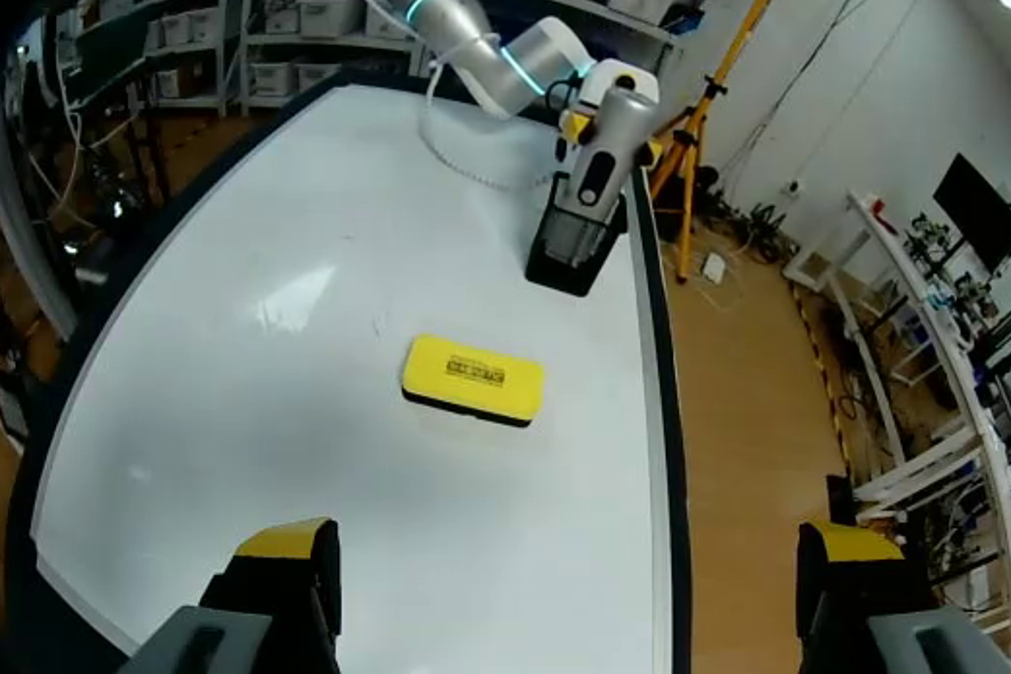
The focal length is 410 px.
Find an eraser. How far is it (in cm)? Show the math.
Pixel: (472, 377)
Edge pixels: (404, 363), (541, 399)
Size in the image = √((541 − 404)² + (399 − 363)²) = 142 px
True size ≈ 11.1 cm
Depth = focal length × true size / size in the image = 410 × 11.1 / 142 = 32.0 cm
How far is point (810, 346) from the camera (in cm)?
201.5
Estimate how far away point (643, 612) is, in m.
0.265
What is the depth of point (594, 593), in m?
0.265
